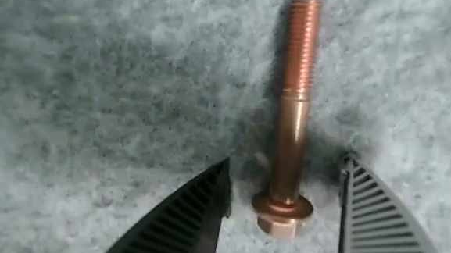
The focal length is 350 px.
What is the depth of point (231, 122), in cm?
12.7
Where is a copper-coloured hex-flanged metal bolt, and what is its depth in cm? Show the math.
Pixel: (282, 209)
Opposite edges: (281, 237), (290, 11)
Apparent size = √((290 − 281)² + (237 − 11)²) = 226 px
Actual size ≈ 7.6 cm
Distance = focal length × actual size / apparent size = 350 × 7.6 / 226 = 11.8 cm
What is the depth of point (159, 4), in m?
0.118
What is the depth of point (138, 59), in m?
0.124
